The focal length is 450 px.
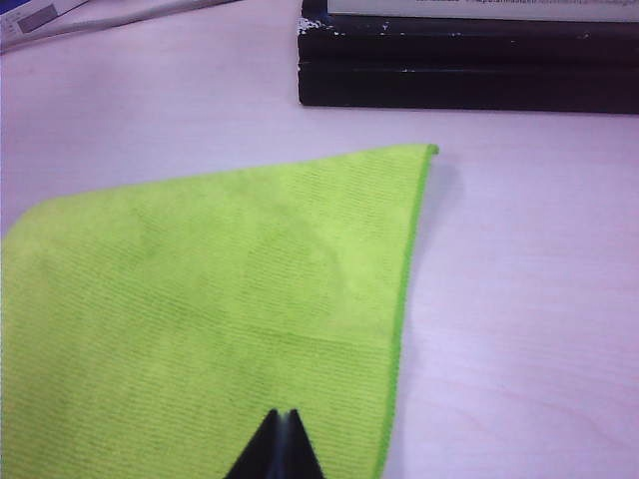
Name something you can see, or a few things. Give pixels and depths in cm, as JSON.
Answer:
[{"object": "rag", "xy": [201, 300], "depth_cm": 20.7}]

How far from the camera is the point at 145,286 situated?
0.205m

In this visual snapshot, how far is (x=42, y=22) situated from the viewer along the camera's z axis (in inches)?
16.39

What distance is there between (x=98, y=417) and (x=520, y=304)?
188 millimetres

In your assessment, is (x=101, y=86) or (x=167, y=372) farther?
(x=101, y=86)

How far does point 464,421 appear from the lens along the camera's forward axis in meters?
0.182

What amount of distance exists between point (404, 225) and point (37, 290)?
174 millimetres

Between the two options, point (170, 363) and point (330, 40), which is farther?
point (330, 40)

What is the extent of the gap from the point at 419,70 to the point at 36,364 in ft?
0.883

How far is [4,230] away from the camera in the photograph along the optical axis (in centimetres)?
25.5

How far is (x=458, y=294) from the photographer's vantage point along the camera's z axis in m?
0.221

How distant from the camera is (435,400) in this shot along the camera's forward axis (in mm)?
188

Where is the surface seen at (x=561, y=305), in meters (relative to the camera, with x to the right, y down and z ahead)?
(0.112, 0.032, 0.216)

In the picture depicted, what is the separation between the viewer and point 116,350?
189mm

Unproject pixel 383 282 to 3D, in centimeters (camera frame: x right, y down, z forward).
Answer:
(2.9, 2.2, 22.1)

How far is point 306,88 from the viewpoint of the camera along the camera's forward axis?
314 millimetres

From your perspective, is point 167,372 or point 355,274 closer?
point 167,372

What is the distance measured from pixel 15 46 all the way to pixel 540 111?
0.431m
